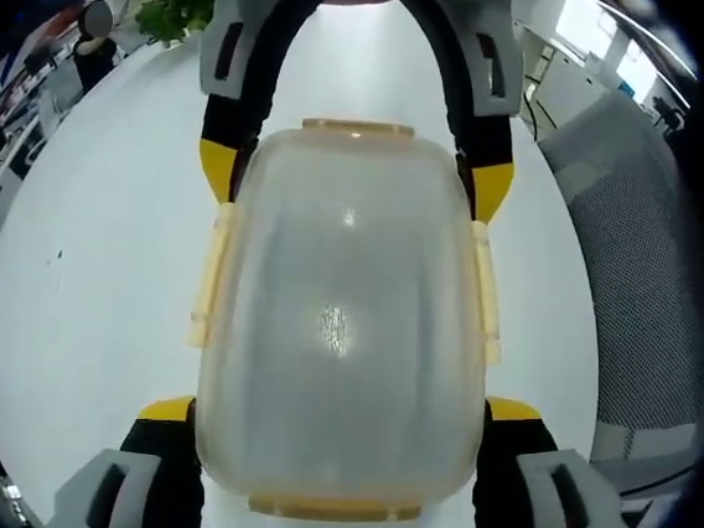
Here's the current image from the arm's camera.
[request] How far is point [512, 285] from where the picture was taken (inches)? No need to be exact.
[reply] Around 7 in.
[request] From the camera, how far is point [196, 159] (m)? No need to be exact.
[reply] Around 0.21 m.
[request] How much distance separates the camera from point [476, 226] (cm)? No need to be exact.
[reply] Around 12 cm.
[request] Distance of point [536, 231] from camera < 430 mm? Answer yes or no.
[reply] Yes.
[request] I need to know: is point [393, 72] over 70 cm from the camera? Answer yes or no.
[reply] No.
